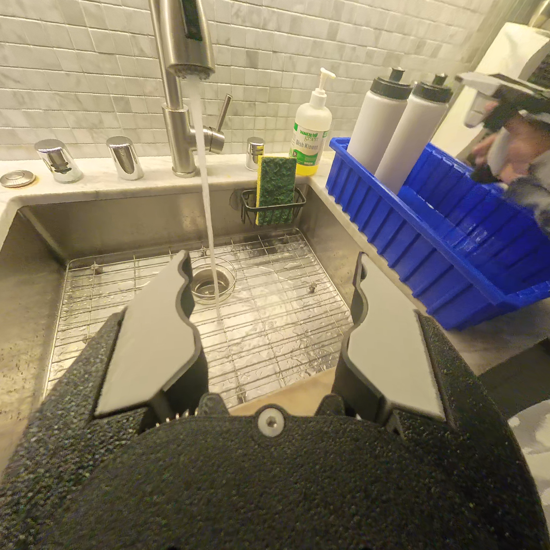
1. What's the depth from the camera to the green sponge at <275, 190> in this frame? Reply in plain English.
The camera is separated from the green sponge at <275, 190> by 53.5 cm.
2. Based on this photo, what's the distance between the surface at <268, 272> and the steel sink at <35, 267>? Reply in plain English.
The distance of the surface at <268, 272> from the steel sink at <35, 267> is about 43.9 cm.
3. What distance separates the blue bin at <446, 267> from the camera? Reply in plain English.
Relative to the camera, the blue bin at <446, 267> sits at a depth of 30.9 cm.
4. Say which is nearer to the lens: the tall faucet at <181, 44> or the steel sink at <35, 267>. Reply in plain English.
For the tall faucet at <181, 44> versus the steel sink at <35, 267>, closer to the camera is the tall faucet.
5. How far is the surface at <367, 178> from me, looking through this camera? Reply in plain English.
The distance from the camera to the surface at <367, 178> comes out to 40.1 cm.
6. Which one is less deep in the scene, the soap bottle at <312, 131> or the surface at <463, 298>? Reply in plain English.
In the depth comparison of the soap bottle at <312, 131> and the surface at <463, 298>, the closer one is the surface at <463, 298>.
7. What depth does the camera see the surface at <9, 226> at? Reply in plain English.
The range from the camera to the surface at <9, 226> is 36.1 cm.
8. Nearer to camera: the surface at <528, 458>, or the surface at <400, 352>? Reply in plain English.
In the depth comparison of the surface at <528, 458> and the surface at <400, 352>, the closer one is the surface at <400, 352>.
